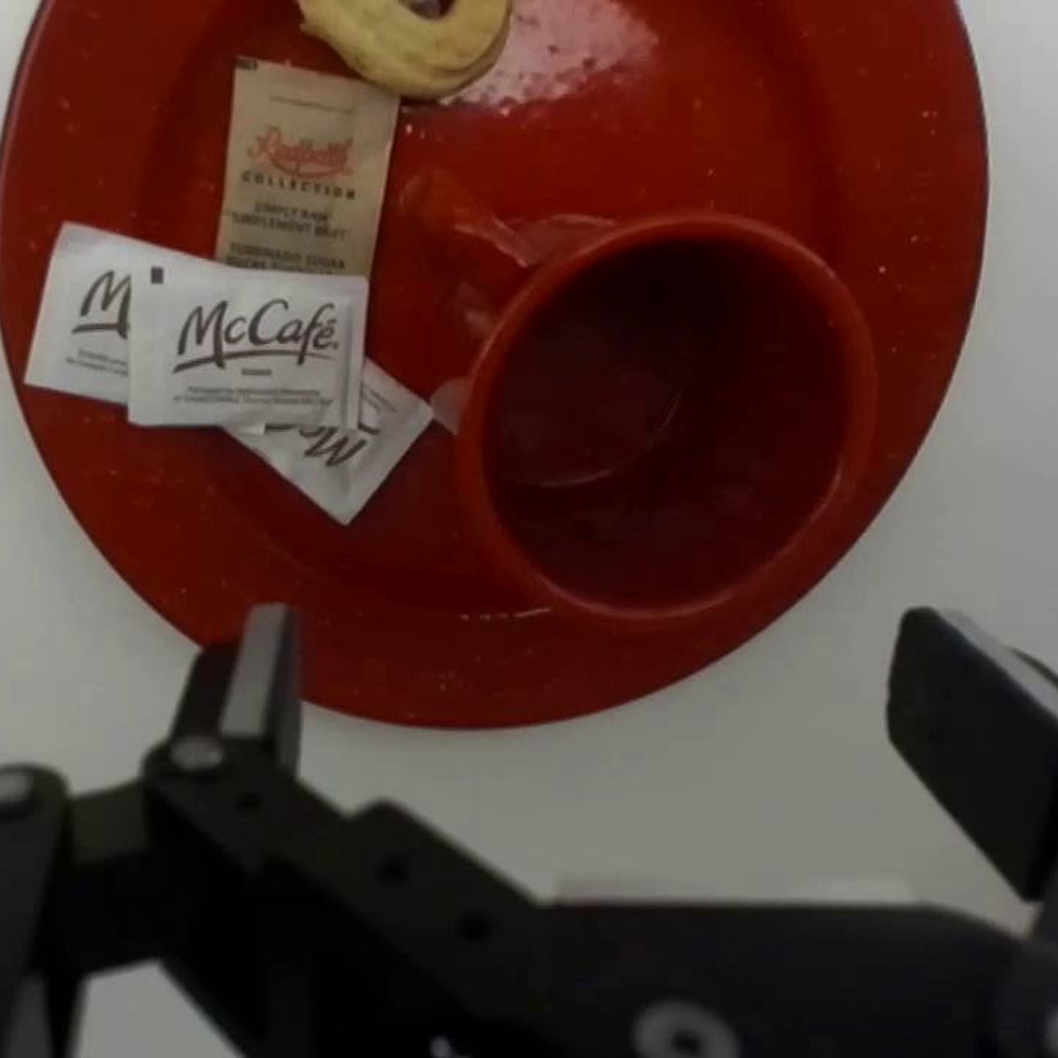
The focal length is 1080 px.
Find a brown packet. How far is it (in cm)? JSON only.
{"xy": [310, 119], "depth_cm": 27.6}
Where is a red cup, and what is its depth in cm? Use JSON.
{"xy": [670, 379], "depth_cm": 31.2}
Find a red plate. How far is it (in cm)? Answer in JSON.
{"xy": [781, 112], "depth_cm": 28.8}
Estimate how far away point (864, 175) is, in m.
0.288
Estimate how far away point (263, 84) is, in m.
0.272
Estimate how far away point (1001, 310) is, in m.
0.317
